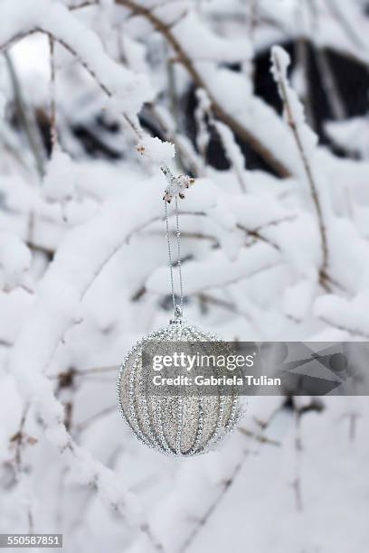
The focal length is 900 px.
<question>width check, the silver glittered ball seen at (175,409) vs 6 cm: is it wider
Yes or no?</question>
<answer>yes</answer>
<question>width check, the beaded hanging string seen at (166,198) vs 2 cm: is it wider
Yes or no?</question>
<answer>no</answer>
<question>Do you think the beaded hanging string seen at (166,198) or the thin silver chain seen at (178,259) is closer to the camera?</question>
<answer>beaded hanging string</answer>
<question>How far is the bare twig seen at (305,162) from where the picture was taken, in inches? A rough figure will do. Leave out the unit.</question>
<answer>29</answer>
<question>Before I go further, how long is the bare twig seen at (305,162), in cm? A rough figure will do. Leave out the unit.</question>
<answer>19</answer>
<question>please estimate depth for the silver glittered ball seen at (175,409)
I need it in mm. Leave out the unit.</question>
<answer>566</answer>
